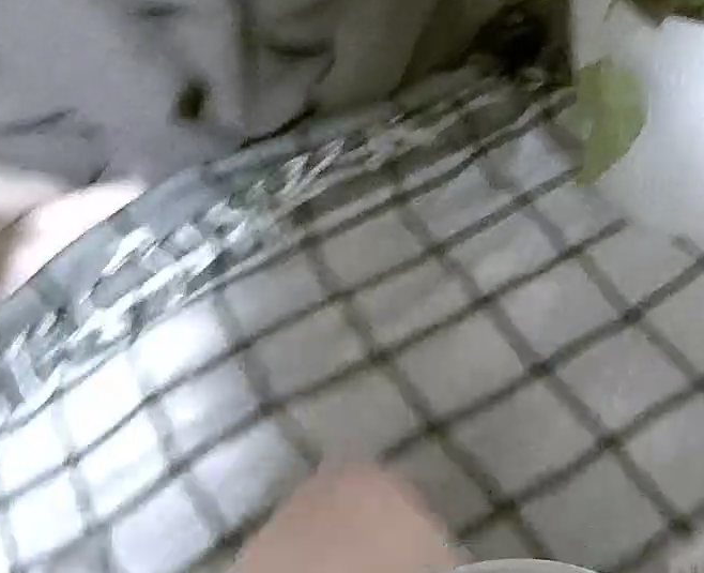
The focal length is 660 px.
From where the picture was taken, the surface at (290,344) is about 37.2 cm away.
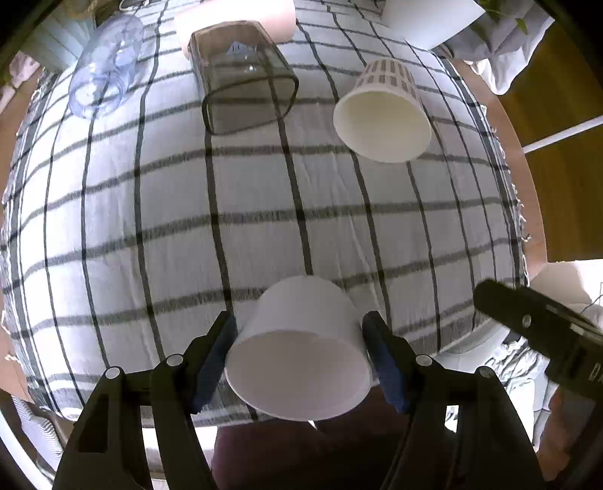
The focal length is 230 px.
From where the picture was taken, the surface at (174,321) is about 14.4 cm away.
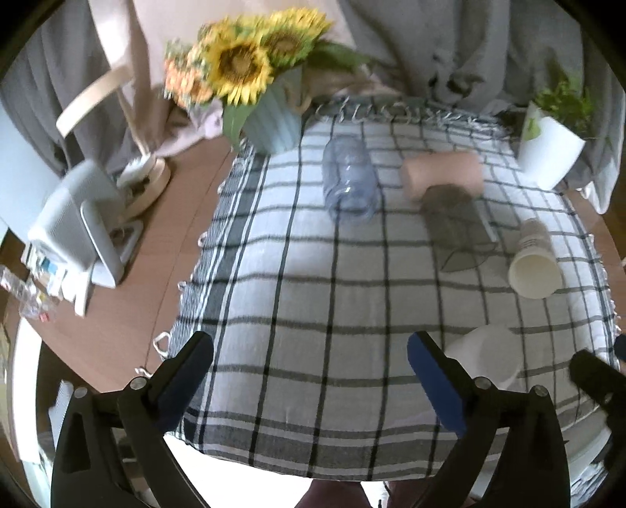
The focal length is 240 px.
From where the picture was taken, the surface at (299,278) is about 27.7 cm away.
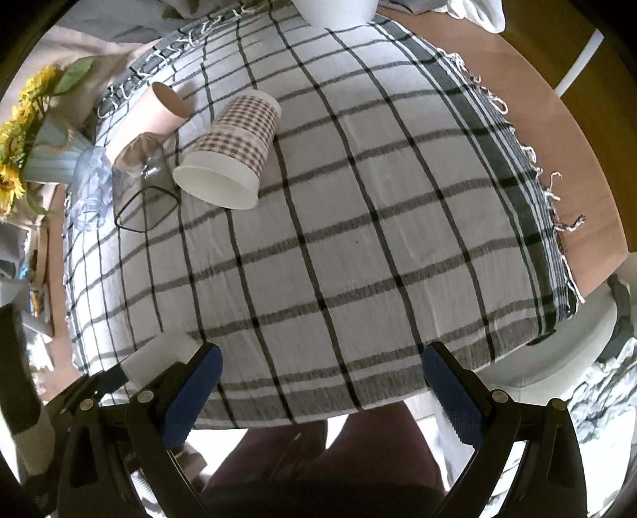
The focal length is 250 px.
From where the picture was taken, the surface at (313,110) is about 20.3 cm away.
